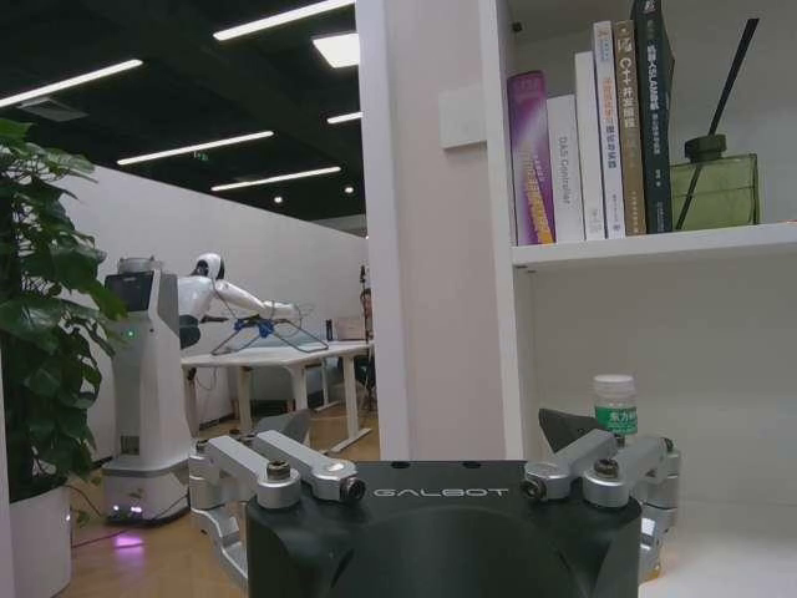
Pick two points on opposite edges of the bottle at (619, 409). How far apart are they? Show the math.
Physical span ≈ 3.9 cm
Opposite edges: (594, 411), (635, 409)
Apparent span = √((635 - 594)² + (411 - 409)²) = 41 px
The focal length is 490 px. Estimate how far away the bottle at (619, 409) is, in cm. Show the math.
Depth = focal length × physical span / apparent span = 490 × 3.9 / 41 = 46.6 cm
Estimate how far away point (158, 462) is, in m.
2.401
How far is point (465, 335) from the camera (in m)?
0.771
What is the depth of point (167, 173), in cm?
742.9
